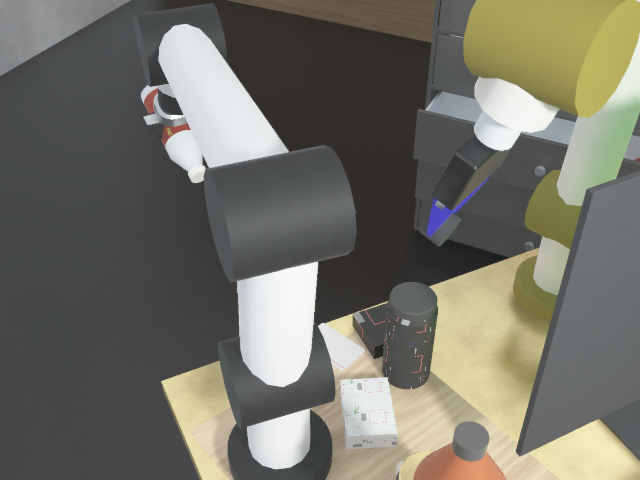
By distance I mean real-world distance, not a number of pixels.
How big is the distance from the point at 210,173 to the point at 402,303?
42.8 cm

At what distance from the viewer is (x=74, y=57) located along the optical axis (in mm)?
3408

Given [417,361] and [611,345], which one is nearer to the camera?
[611,345]

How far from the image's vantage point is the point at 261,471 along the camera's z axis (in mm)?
943

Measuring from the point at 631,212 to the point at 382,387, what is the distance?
471 millimetres

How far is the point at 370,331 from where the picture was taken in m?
1.134

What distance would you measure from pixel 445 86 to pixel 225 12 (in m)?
1.985

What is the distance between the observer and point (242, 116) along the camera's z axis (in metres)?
0.777

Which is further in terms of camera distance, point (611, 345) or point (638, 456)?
point (638, 456)

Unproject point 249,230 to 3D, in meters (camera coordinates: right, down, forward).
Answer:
(-0.058, -0.008, 0.630)

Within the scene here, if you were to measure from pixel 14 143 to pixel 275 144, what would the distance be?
241.9 cm

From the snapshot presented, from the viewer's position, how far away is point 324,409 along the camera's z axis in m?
1.058

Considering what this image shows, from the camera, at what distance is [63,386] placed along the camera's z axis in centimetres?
197.9

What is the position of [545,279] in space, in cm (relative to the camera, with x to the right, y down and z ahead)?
(34.6, 6.1, 117.8)

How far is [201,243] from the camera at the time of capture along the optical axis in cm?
241.8

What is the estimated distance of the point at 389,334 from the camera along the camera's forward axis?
1.031m

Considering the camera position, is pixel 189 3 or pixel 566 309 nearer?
pixel 566 309
